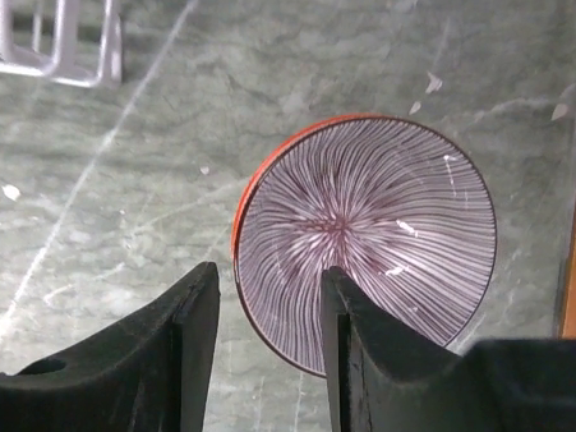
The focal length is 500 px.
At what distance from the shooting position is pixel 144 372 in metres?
0.076

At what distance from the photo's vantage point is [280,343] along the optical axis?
0.702 ft

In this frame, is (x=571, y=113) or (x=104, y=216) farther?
(x=571, y=113)

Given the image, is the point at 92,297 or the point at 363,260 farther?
the point at 92,297

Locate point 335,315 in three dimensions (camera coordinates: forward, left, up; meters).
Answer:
(0.107, -0.010, -0.021)

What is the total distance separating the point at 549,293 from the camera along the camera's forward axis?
30.4cm

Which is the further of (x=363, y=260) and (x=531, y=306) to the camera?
(x=531, y=306)

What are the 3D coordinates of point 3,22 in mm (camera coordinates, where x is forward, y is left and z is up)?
(115, 66, 45)

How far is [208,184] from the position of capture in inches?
10.43

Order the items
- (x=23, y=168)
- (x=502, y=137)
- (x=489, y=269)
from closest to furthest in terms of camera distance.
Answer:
(x=489, y=269), (x=23, y=168), (x=502, y=137)

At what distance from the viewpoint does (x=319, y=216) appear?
0.760 feet

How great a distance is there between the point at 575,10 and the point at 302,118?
6.44 inches

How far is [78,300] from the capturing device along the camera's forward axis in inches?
10.53

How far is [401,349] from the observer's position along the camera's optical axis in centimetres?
8.3

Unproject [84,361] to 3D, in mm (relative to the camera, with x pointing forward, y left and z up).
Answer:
(78, 31, -22)

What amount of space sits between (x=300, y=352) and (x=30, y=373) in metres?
0.156

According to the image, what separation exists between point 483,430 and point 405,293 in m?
0.196

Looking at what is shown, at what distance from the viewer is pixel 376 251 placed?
0.773ft

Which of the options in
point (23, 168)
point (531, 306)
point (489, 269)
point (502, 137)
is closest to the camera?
point (489, 269)

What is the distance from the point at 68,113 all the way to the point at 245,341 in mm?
153

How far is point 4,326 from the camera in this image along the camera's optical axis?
0.869 ft

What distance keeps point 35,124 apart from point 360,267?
0.175 meters

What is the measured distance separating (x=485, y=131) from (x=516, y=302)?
10.6 centimetres
